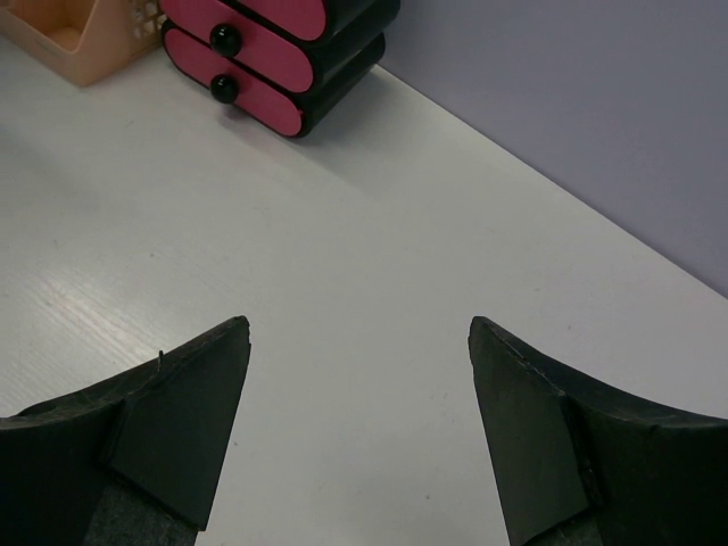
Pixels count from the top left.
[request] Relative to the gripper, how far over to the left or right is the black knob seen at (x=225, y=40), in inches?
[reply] From here, 5.4 inches left.
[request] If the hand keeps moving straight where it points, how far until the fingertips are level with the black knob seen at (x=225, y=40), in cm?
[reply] Approximately 35.4 centimeters.
